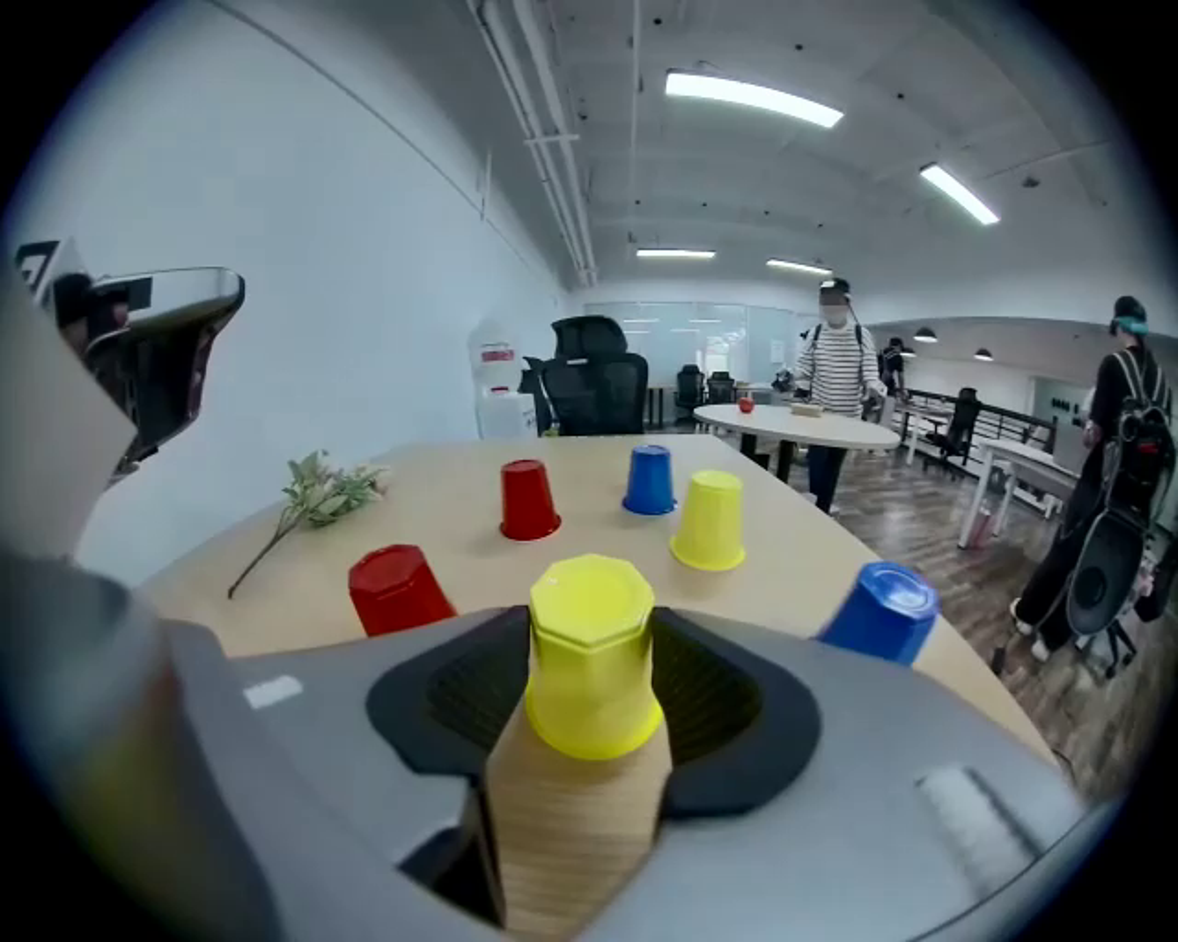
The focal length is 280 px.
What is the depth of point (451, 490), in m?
0.45
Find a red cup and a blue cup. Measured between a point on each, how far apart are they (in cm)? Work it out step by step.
Red cup: pixel (529, 516), depth: about 29.4 cm
Blue cup: pixel (648, 492), depth: about 33.8 cm
Difference in the image plane: about 14.0 cm
Depth difference = 33.8 - 29.4 = 4.4 cm
Total distance = sqrt(difference in the image plane^2 + depth difference^2) = sqrt(14.0^2 + 4.4^2) = 14.7 cm
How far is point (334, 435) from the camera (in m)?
0.67
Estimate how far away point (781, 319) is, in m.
4.29
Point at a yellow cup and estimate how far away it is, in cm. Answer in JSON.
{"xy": [591, 705], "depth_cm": 9.7}
